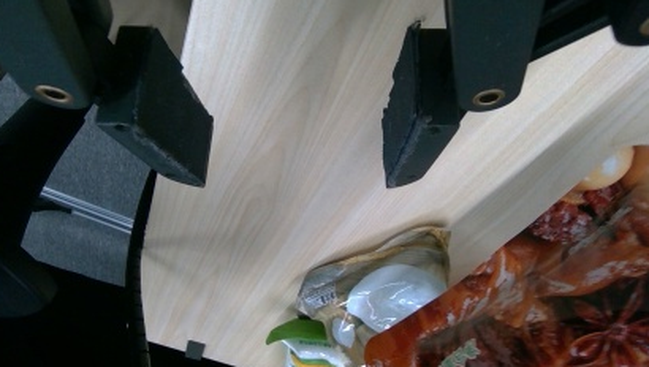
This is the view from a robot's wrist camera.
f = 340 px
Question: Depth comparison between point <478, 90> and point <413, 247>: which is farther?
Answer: point <413, 247>

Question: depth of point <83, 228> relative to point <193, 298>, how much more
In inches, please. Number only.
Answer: 41

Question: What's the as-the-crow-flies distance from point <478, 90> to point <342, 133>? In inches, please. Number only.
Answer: 6

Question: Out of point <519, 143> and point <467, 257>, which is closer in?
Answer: point <519, 143>

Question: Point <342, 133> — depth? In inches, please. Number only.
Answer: 8

